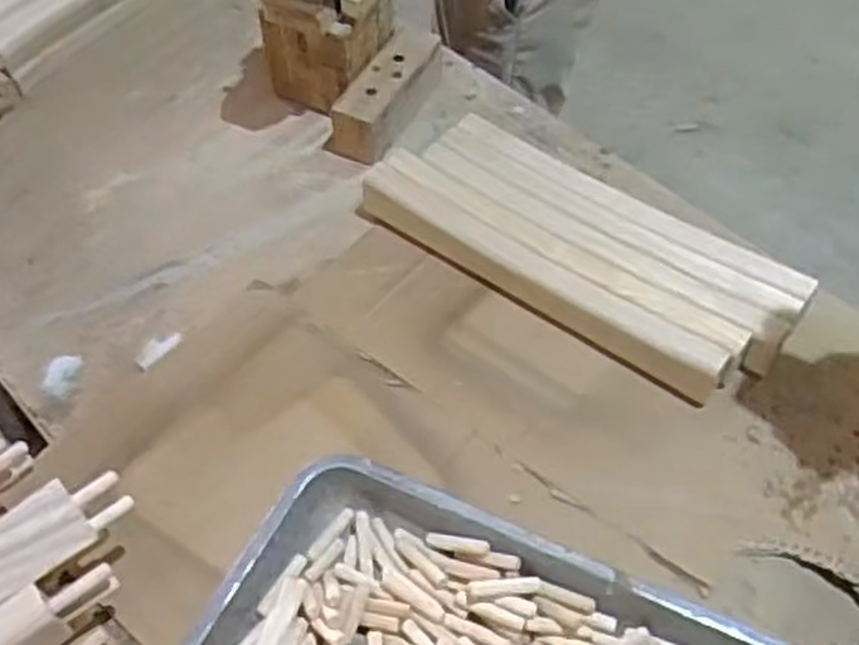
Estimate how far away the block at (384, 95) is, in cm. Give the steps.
Edge pixels: (432, 33), (338, 154)
Physical span ~ 16.1 cm
Span in the image = sqrt((432 - 338)**2 + (154 - 33)**2) = 153 px
Focal length ~ 910 px
Distance = focal length * physical span / span in the image = 910 * 16.1 / 153 = 95.8 cm
